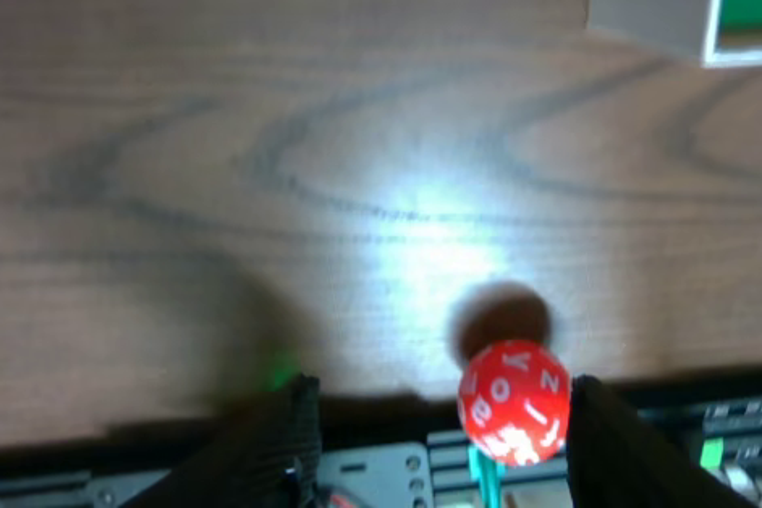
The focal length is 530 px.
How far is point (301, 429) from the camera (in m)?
0.09
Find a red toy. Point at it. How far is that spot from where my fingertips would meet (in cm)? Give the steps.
Where the fingertips would meet: at (429, 404), depth ~ 9.5 cm
Red toy: at (515, 387), depth ~ 26.3 cm
Ahead = object depth - fingertip depth = 26.3 - 9.5 = 16.8 cm
Right of the fingertips ~ 4.1 cm
Down from the fingertips ~ 5.1 cm
Distance = sqrt(ahead**2 + right**2 + down**2) = sqrt(16.8**2 + 4.1**2 + 5.1**2) = 18.0 cm
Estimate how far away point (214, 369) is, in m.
0.31
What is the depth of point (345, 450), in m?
0.31
